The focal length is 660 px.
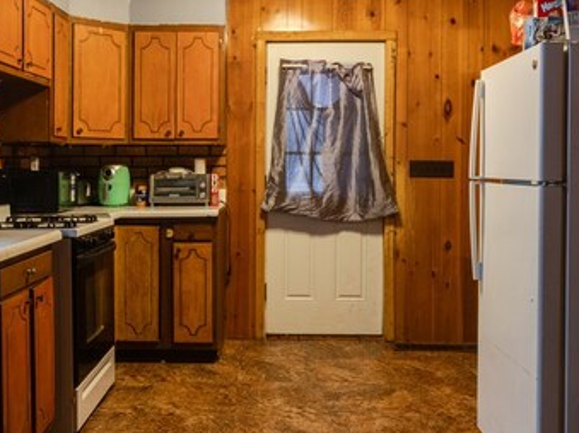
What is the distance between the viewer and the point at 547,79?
2.22m

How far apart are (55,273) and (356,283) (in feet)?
7.69

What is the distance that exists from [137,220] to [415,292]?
6.28 feet

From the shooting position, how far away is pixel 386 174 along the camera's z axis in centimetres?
447

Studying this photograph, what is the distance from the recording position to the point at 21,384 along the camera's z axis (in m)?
2.37

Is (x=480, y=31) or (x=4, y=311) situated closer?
(x=4, y=311)

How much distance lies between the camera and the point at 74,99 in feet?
12.4

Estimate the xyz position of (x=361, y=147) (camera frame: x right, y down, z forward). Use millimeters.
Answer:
(476, -466, 4440)

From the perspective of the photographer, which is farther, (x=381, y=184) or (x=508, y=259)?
(x=381, y=184)

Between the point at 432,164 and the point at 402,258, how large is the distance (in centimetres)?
66

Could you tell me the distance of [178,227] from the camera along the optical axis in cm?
386

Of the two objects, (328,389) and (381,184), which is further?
(381,184)

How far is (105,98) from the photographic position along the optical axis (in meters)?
3.92

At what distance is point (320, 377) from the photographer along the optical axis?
377 centimetres

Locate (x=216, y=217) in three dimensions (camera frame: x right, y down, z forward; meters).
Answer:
(-0.44, 0.00, 3.91)

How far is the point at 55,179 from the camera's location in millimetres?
3619

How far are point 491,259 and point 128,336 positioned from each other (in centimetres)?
217

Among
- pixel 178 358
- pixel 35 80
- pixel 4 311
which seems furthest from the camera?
pixel 178 358

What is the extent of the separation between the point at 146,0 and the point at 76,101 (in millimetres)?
840

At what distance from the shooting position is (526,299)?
7.81 feet

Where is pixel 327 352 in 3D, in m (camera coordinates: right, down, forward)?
(0.23, 0.86, 4.28)

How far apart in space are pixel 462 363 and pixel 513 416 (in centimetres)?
164

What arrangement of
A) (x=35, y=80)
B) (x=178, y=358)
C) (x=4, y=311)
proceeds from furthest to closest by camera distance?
1. (x=178, y=358)
2. (x=35, y=80)
3. (x=4, y=311)
